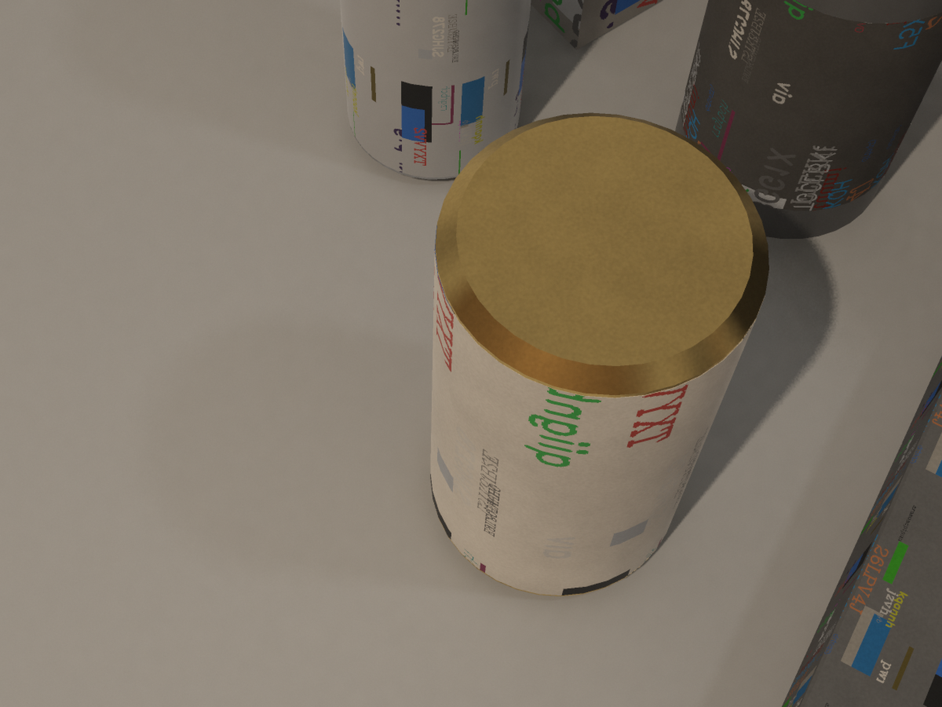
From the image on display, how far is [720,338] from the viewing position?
26.6 cm

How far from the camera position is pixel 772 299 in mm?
412

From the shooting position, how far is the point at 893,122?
38.2cm

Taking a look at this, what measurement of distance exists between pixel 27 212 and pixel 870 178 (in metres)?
0.247

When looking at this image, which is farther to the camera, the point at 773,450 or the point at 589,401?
the point at 773,450

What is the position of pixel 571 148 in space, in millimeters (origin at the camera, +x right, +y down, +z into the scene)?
(20, -41, 285)

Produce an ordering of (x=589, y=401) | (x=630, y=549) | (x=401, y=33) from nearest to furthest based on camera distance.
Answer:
(x=589, y=401) → (x=630, y=549) → (x=401, y=33)

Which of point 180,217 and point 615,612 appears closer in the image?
point 615,612

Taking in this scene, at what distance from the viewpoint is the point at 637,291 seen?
269 millimetres

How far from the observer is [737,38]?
36.8 cm

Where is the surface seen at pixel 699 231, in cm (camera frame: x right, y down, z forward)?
(4.5, -2.4, 27.6)

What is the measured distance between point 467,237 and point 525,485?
2.42 inches

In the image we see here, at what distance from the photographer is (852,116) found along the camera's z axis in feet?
1.218

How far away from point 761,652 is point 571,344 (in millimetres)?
137

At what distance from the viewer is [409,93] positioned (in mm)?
390

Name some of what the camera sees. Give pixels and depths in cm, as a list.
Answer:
- can (583,342): 26.3 cm

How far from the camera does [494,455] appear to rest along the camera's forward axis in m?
0.301

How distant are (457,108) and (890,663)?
18.6 centimetres
